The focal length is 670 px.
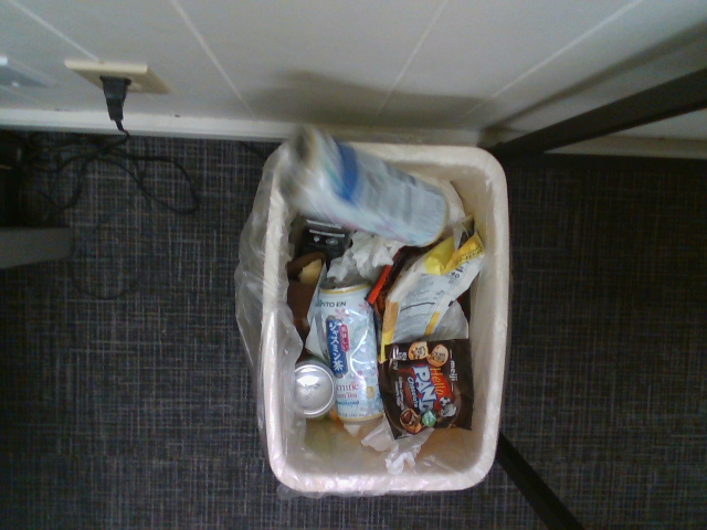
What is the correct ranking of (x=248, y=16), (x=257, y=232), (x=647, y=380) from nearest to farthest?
(x=248, y=16), (x=257, y=232), (x=647, y=380)

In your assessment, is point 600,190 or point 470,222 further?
point 600,190

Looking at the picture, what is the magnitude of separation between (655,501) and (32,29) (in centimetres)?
108.7

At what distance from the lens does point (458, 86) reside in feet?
1.975

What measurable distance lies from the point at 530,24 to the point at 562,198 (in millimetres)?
638

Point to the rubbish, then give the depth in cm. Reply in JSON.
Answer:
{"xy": [425, 388], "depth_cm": 67.2}

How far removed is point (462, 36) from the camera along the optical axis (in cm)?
44.4

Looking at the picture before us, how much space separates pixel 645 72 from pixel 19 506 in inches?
39.23

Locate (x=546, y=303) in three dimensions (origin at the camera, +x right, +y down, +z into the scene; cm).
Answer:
(29.4, 6.8, 103.3)

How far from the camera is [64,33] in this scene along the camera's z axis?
47.9cm

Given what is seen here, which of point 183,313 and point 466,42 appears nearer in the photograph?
point 466,42

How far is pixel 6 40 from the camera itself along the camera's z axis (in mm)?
503

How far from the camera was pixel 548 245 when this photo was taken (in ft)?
3.356

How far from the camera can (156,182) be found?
0.951 meters

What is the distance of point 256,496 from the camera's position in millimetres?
1018

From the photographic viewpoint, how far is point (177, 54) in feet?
1.734

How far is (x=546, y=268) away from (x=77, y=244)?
2.257 feet

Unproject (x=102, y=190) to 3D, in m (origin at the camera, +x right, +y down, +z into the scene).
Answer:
(-0.355, -0.096, 0.947)
